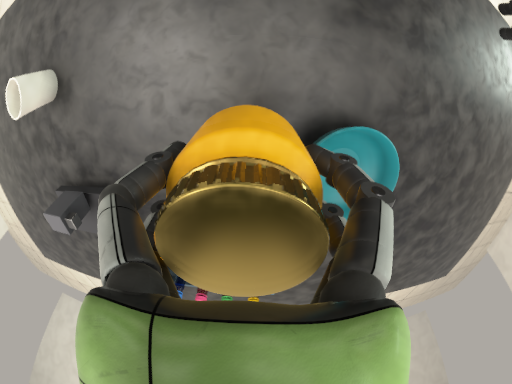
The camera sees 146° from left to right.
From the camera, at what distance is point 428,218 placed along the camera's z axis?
0.342 m

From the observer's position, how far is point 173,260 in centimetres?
8.3

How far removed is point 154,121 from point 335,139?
0.243 m

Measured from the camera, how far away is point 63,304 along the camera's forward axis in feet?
10.033

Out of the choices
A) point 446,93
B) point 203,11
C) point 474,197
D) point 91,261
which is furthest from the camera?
point 91,261

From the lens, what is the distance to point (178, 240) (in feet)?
0.246

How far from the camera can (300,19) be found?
0.167 m

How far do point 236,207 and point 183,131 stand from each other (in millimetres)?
222

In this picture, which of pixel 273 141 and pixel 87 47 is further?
pixel 87 47

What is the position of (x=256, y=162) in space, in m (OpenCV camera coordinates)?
(0.000, -0.011, 0.076)

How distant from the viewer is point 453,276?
94.23 inches

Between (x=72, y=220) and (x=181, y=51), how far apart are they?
0.945ft

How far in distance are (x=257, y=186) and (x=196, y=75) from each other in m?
0.215

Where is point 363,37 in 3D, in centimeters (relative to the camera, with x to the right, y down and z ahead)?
(13.3, -19.1, 17.1)

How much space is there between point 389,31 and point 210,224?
0.303m

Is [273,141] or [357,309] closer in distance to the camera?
[357,309]

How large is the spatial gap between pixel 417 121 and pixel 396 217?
0.198 meters

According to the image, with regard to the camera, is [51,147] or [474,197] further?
[474,197]

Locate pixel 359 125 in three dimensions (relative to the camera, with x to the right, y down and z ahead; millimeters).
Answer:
(142, -91, 239)

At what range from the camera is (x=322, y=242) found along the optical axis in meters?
0.076

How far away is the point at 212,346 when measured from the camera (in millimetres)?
24

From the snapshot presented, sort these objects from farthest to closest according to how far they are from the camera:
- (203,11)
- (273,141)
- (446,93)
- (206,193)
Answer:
(446,93) > (203,11) > (273,141) > (206,193)

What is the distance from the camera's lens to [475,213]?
34.1cm
